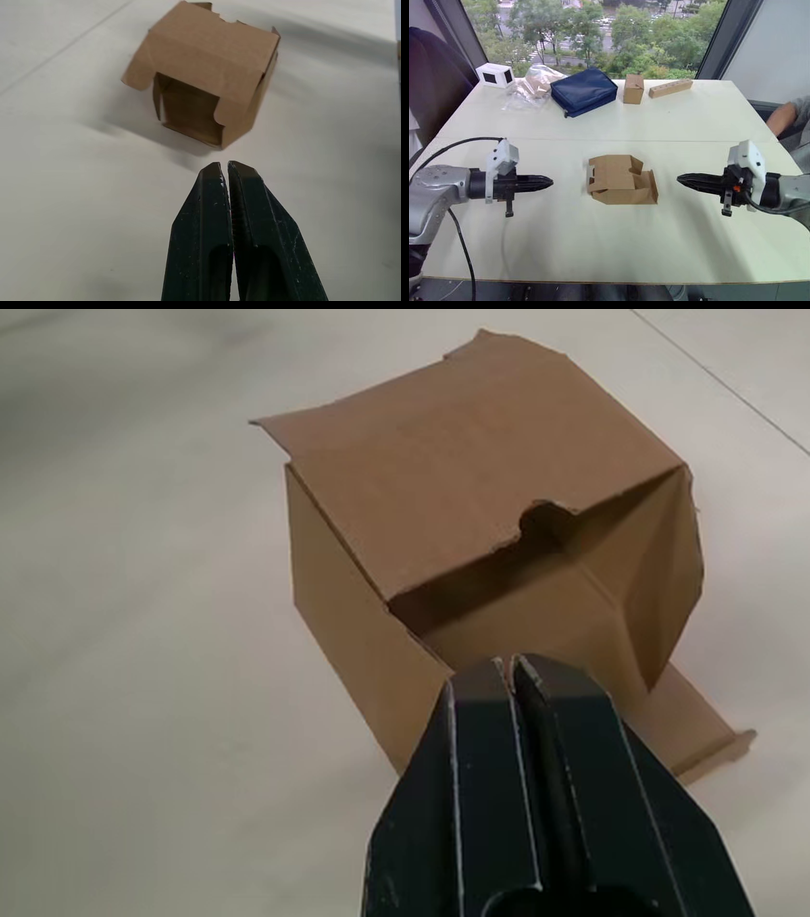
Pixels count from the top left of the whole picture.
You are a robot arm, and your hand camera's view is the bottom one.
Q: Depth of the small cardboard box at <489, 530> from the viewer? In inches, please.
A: 8.0 inches
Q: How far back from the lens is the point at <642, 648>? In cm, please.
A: 23.9 centimetres
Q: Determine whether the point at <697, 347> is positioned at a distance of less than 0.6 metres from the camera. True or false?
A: True
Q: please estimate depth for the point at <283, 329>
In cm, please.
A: 36.8 centimetres
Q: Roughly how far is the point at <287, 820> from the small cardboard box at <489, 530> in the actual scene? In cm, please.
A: 10.3 centimetres
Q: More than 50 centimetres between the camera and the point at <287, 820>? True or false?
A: False
